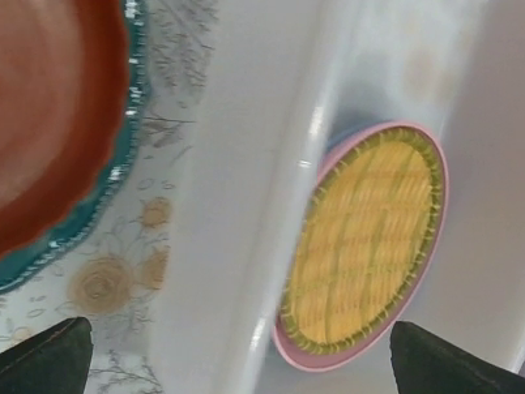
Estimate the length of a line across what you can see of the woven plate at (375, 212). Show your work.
Physical span ≈ 17.8 cm
Opposite edges: (335, 353), (399, 125)
Apparent span = √((399 - 335)² + (353 - 125)²) = 237 px
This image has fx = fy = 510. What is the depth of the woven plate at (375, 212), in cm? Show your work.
Depth = focal length · physical span / apparent span = 510 · 17.8 / 237 = 38.3 cm
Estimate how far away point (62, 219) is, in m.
0.24
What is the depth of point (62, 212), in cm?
24.0
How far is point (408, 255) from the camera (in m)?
0.43
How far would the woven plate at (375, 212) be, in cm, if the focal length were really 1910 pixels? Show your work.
Depth = focal length · physical span / apparent span = 1910 · 17.8 / 237 = 143.5 cm
